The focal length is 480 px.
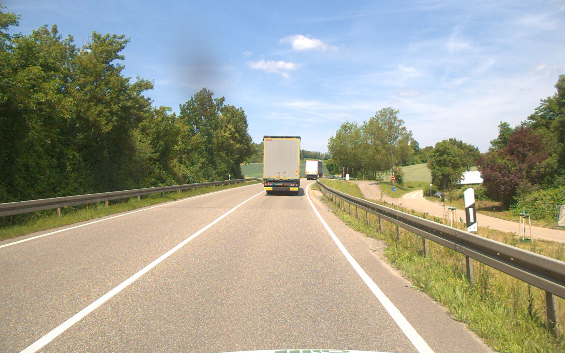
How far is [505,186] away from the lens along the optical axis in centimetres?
5249

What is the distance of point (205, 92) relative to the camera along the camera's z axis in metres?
58.1

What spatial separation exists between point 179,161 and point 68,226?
1403 inches

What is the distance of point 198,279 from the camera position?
704 centimetres

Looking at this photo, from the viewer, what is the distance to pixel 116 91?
76.8ft

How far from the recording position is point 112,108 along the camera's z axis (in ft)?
77.5

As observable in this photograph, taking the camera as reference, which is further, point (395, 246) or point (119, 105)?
point (119, 105)

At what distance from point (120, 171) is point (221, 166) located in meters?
30.3

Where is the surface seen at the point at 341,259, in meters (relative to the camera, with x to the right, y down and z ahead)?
(1.00, 1.50, 8.70)

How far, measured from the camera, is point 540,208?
152 ft

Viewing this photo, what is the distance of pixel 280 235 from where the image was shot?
11.9m

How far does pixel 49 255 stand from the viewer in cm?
889

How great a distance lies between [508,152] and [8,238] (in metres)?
53.6

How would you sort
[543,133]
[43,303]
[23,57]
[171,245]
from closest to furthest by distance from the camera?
1. [43,303]
2. [171,245]
3. [23,57]
4. [543,133]

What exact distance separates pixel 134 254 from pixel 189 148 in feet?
136

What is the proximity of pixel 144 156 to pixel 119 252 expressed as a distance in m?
25.4

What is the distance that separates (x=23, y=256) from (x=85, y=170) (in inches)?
597

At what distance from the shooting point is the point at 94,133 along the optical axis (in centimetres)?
2327

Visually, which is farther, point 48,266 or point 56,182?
point 56,182

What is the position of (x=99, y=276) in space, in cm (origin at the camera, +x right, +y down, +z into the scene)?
(-279, 146, 707)

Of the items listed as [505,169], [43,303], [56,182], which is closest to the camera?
[43,303]

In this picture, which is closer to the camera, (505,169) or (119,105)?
(119,105)

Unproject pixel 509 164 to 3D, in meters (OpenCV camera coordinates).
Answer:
(24.57, -0.99, 52.58)
